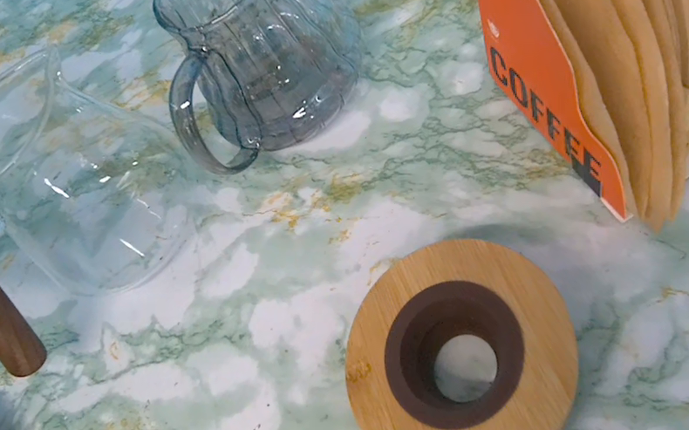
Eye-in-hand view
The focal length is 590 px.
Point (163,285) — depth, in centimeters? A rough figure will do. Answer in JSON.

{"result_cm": 37}

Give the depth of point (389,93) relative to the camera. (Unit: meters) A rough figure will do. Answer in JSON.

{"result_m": 0.36}

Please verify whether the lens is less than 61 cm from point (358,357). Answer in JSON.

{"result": true}

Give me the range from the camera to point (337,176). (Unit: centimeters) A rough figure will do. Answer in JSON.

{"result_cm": 35}

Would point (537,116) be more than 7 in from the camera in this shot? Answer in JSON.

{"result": true}

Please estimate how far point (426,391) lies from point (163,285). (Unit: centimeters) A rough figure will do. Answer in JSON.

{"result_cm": 19}

